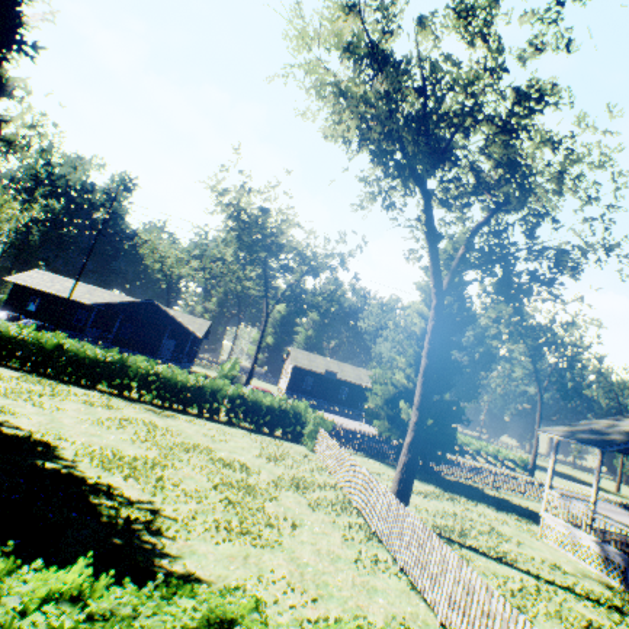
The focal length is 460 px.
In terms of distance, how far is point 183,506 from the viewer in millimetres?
12915

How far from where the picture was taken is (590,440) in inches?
729

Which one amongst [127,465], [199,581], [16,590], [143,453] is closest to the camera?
[16,590]

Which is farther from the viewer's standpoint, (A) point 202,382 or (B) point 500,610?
(A) point 202,382

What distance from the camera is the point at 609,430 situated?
64.9ft

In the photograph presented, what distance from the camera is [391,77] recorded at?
1460 centimetres

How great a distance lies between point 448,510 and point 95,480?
14.7m

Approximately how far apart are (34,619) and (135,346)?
5594 centimetres

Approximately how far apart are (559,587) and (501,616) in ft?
27.7

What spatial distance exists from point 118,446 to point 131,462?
200 centimetres

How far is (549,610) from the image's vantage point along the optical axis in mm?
12187

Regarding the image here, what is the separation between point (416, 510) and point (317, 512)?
5.78 metres

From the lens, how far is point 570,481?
6040cm

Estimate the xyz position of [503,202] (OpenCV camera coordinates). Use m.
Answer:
(9.02, -5.33, 20.76)

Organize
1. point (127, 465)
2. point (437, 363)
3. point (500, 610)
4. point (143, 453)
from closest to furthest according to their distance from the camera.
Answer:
point (500, 610), point (127, 465), point (143, 453), point (437, 363)

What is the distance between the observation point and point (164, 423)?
23.3m

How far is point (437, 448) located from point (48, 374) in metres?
23.1

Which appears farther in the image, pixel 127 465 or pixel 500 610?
pixel 127 465

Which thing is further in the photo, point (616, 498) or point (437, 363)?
point (616, 498)

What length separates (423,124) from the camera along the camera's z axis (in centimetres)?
1774

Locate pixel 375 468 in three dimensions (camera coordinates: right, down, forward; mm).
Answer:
(3631, 8610, 27126)

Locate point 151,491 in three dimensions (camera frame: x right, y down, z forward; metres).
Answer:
(-4.15, 4.56, 13.38)

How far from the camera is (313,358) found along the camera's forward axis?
66.7 m
